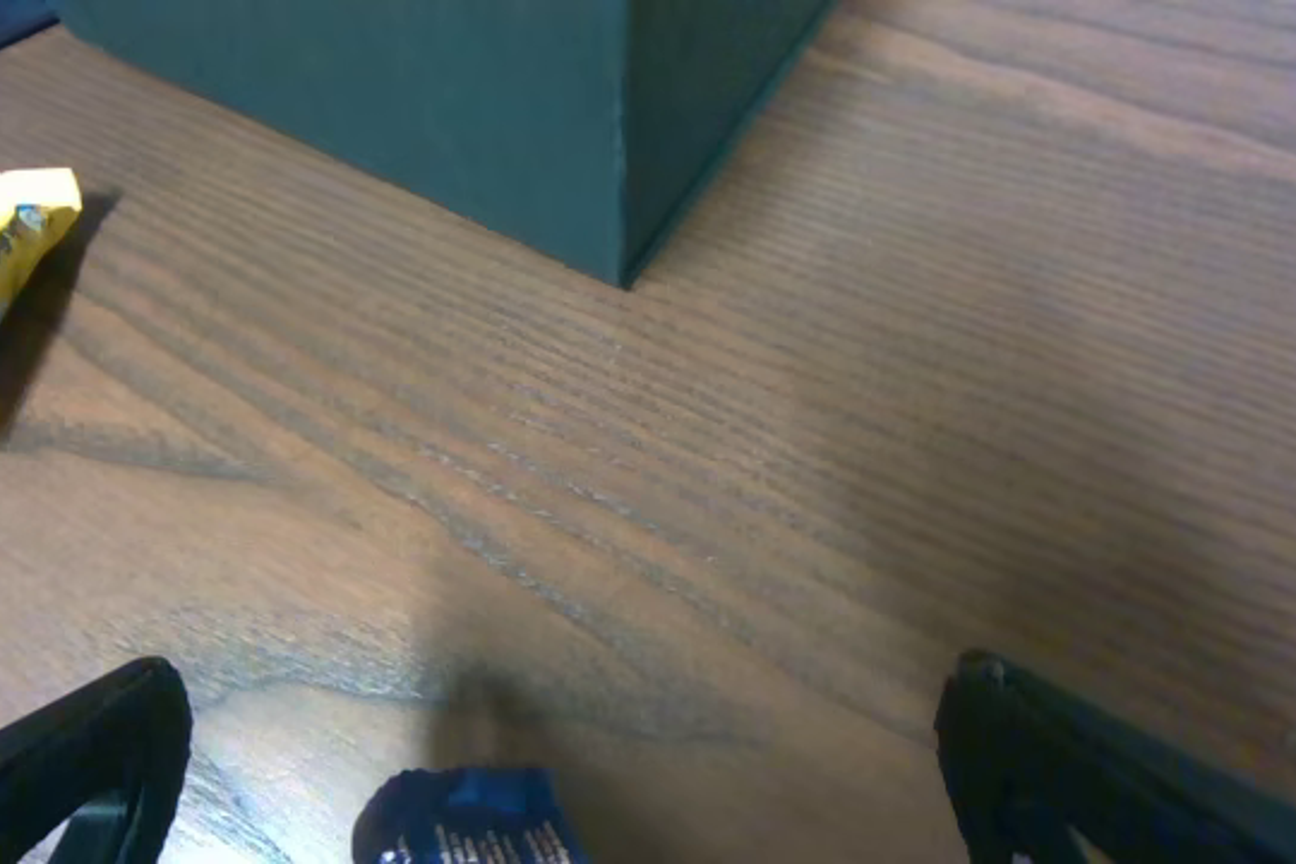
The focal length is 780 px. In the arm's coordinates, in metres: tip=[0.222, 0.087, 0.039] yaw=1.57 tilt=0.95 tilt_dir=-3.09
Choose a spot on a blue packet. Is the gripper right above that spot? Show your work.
Blue packet: at (471, 814)
Spot straight below the gripper: (576, 764)
Gap right in the picture ≈ -0.015 m
Gap up in the picture ≈ -0.009 m
Picture right, in the arm's axes = (cos(yaw), sin(yaw)) = (cos(1.57), sin(1.57)) = (0.001, 1.000)
Picture up, in the arm's axes = (-sin(yaw), cos(yaw)) = (-1.000, 0.001)
Move = gap right * picture right + gap up * picture up = -0.015 * (0.001, 1.000) + (-0.009) * (-1.000, 0.001) = (0.009, -0.015) m
Target = tip + move = (0.222, 0.087) + (0.009, -0.015) = (0.231, 0.072) m
Length of the move = sqrt(0.009^2 + (-0.015)^2) = 0.017 m
Lined up (within 0.02 m)? 0.017 < 0.02, so yes
